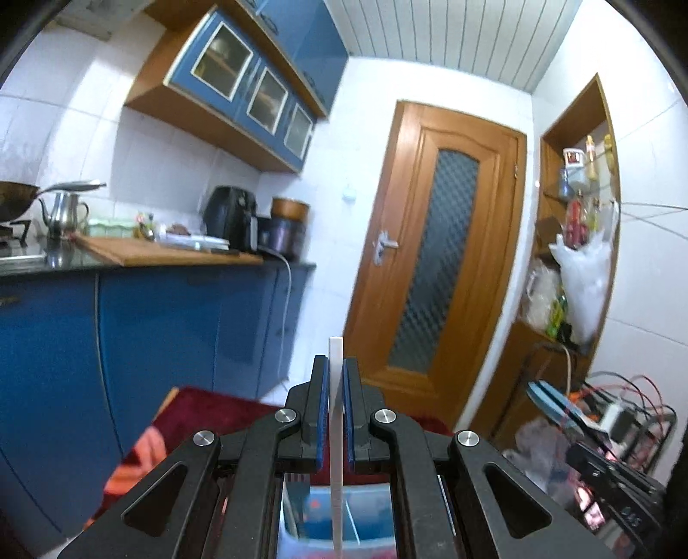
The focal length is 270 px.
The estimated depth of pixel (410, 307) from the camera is 1.405 m.
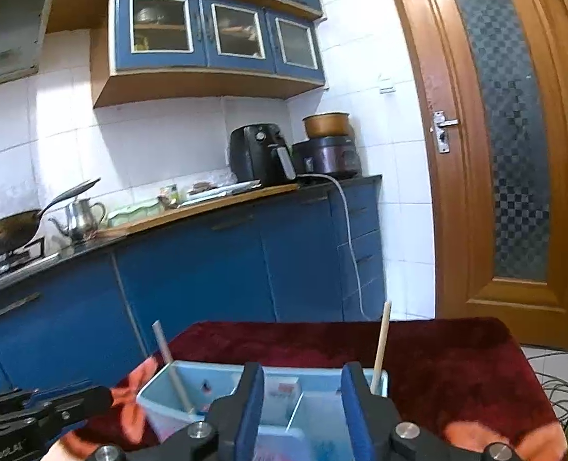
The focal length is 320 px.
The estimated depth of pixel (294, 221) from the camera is 1.127 m.
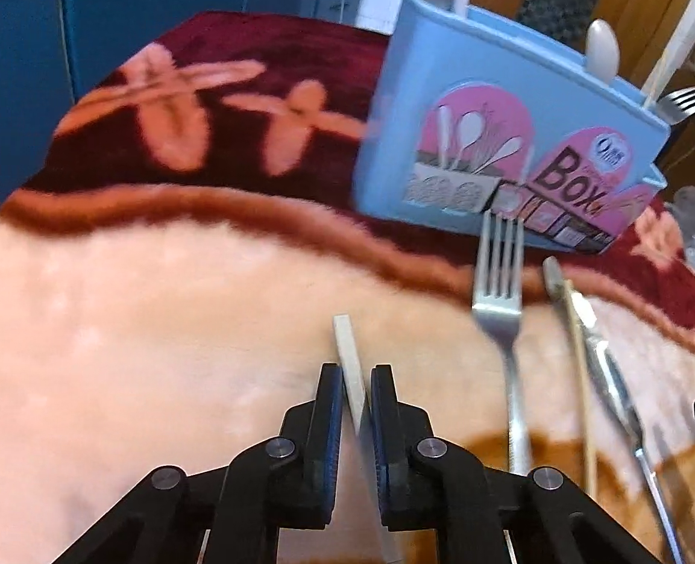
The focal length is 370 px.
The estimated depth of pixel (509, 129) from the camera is 0.140 m.
